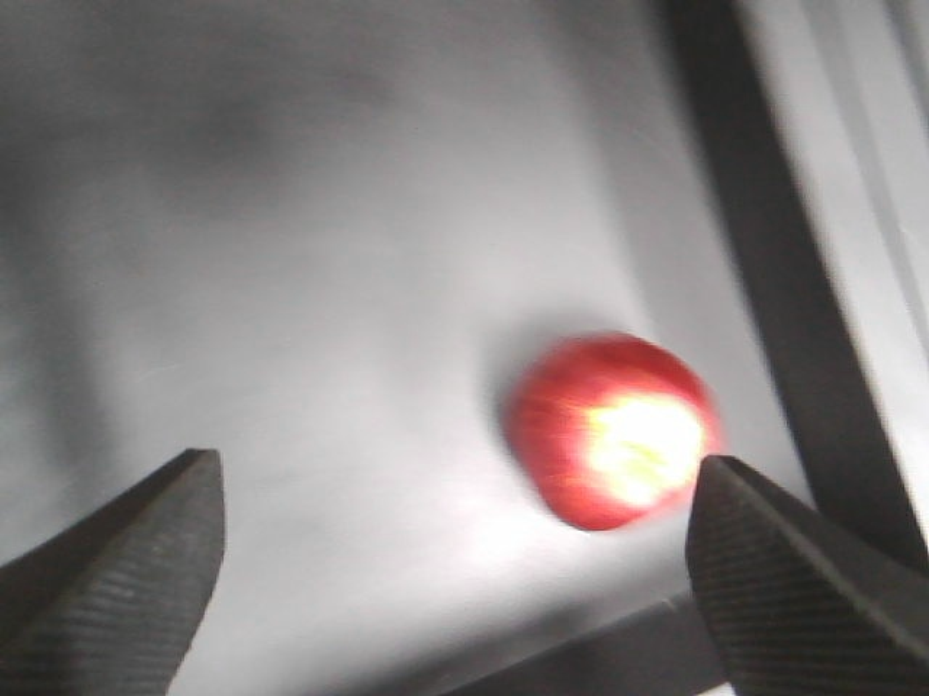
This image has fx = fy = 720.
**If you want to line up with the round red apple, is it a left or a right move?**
right

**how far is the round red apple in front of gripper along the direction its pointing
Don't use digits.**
eleven centimetres

